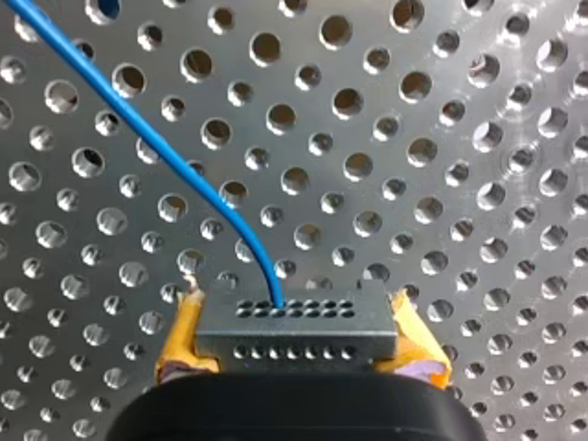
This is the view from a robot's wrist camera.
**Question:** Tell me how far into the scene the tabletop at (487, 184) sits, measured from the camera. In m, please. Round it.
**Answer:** 0.18

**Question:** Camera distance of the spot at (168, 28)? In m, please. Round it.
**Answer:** 0.15

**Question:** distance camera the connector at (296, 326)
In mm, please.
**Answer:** 109

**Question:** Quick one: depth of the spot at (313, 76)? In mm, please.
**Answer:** 166

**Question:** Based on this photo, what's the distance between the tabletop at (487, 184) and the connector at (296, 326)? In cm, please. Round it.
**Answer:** 10

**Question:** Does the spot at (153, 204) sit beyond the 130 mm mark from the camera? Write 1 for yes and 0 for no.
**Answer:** 1

